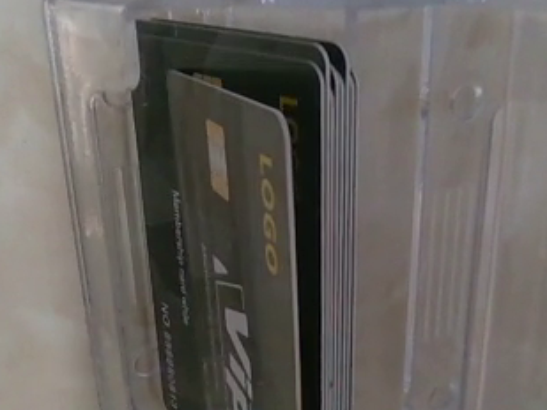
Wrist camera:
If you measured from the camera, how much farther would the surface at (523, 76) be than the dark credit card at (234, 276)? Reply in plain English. by 75mm
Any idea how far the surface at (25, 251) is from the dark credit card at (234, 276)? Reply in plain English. Approximately 49mm.
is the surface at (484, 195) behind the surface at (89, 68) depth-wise Yes.
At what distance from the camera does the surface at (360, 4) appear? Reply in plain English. About 153mm from the camera.
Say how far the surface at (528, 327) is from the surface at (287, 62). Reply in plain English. Looks like 162mm.
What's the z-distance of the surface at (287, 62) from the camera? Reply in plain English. Somewhere near 98mm.
